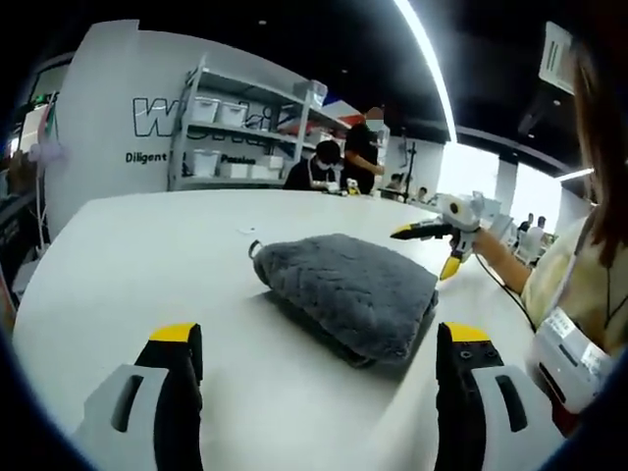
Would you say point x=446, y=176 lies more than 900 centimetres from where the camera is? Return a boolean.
False
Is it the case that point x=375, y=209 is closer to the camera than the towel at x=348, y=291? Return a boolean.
False
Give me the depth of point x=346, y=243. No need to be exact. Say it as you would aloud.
Twenty-five centimetres.
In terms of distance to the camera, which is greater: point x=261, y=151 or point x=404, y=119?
Point x=404, y=119.
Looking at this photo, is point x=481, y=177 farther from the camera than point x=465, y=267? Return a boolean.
True
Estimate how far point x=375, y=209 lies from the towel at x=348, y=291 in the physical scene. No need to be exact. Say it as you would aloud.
One hundred one centimetres.
